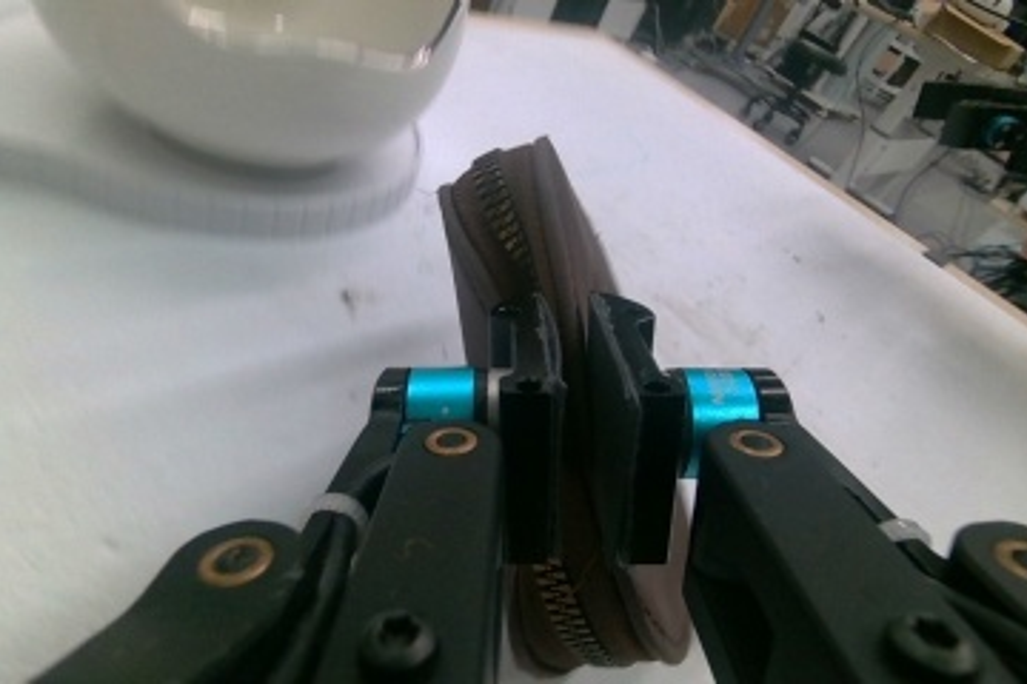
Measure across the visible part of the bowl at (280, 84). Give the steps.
Actual size ≈ 10.8 cm
Edge pixels: (95, 84), (440, 84)
Apparent size = 440 − 95 = 345 px
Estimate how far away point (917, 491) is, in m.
0.257
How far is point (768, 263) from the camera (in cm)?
37.4
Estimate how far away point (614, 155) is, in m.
0.409
